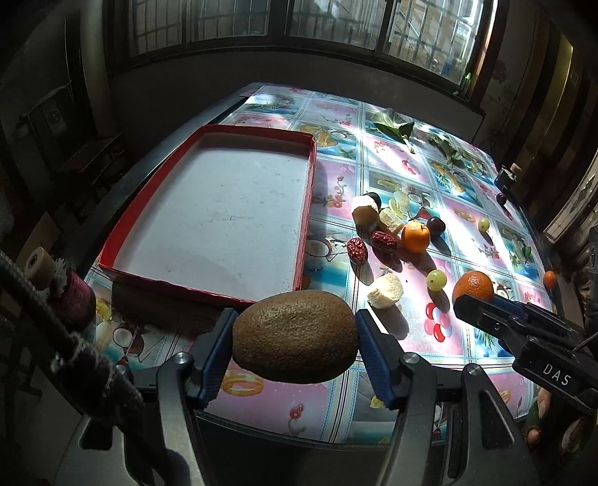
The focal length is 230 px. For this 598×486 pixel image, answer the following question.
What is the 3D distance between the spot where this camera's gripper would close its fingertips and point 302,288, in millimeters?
80

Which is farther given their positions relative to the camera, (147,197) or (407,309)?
(147,197)

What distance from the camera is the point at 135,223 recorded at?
219 millimetres

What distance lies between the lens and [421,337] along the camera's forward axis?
189 millimetres

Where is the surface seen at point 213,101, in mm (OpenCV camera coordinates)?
(-541, -990, 1194)

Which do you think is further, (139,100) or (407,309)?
(139,100)

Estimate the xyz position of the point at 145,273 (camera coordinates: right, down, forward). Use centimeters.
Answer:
(-15.1, 2.1, 19.5)

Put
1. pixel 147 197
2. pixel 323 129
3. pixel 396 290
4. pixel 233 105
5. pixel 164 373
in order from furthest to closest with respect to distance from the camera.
pixel 233 105 > pixel 323 129 > pixel 147 197 > pixel 396 290 > pixel 164 373

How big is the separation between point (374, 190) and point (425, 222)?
0.290 ft

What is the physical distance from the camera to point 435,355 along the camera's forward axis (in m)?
0.178

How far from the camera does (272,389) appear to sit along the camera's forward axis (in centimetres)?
15.2

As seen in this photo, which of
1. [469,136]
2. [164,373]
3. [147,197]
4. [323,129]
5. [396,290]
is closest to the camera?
[164,373]

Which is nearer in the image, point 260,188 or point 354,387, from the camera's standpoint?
point 354,387

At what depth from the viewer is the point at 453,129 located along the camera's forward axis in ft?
3.489

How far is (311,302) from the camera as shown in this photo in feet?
0.321

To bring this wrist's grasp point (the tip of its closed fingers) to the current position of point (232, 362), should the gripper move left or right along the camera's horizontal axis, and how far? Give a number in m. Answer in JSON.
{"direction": "left", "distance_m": 0.050}

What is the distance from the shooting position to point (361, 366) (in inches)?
6.68

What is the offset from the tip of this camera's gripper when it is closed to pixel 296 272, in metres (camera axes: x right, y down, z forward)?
(0.000, -0.018, 0.068)

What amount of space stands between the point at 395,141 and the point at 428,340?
42.8 cm

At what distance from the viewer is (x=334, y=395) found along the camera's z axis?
153 millimetres

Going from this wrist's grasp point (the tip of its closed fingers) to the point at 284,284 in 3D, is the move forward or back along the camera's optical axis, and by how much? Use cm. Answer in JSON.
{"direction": "forward", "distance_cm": 7.8}

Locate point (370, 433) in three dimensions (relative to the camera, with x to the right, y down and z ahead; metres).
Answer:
(0.059, 0.143, 0.134)

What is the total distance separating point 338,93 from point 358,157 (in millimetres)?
1068

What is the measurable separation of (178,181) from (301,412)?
1.009 ft

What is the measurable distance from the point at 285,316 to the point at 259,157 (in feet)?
0.957

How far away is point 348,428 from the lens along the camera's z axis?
0.448 ft

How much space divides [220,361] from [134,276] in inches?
5.28
